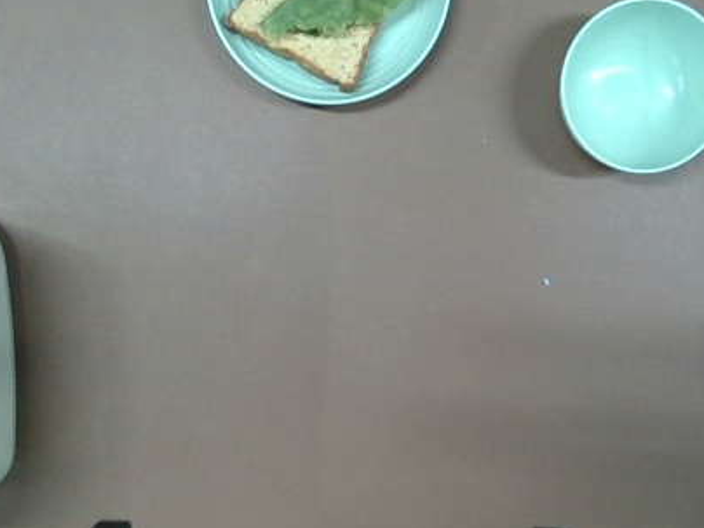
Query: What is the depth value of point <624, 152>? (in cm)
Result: 56.1
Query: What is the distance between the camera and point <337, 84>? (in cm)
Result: 57.3
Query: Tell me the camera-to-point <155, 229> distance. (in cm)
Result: 59.7
